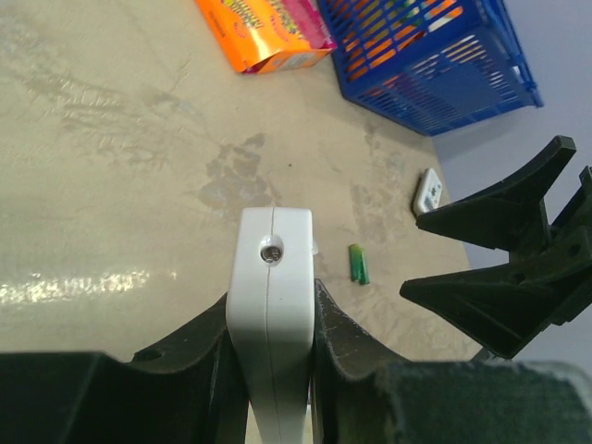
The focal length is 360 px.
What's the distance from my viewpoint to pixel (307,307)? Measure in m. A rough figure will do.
0.08 meters from the camera.
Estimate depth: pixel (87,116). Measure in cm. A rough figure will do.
The depth is 24 centimeters.
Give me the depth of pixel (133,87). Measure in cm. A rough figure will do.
Looks like 27 centimeters.
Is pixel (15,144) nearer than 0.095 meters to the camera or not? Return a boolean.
false
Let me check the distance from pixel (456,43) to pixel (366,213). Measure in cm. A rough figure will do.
approx 23 centimeters
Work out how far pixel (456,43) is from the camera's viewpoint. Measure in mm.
It's 416 millimeters away.
